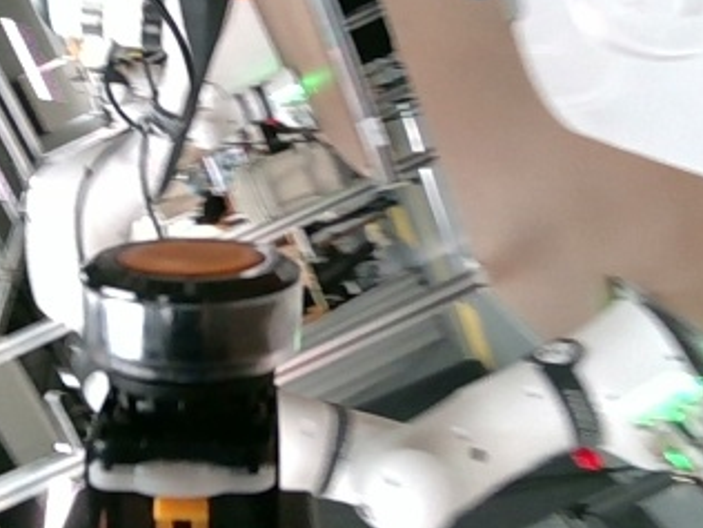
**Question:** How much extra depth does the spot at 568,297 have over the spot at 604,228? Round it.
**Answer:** Estimated 0.2m.

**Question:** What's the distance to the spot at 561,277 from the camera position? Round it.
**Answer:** 1.3m or so.

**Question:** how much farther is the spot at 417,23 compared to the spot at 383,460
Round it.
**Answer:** That's about 0.4m.

